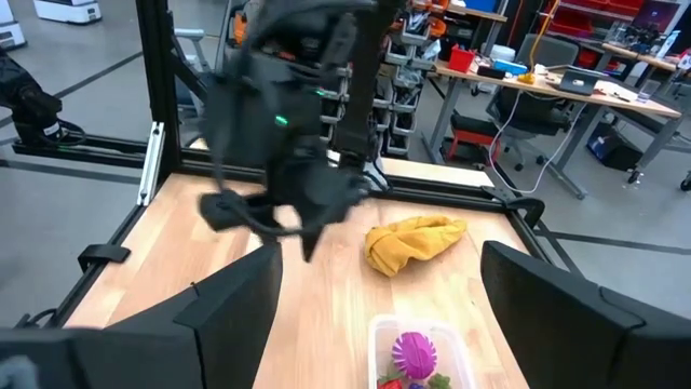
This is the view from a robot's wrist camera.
- fingertips to the purple spiky ball near x=414, y=351: Right by 2.8 inches; down by 10.5 inches; forward by 9.1 inches.
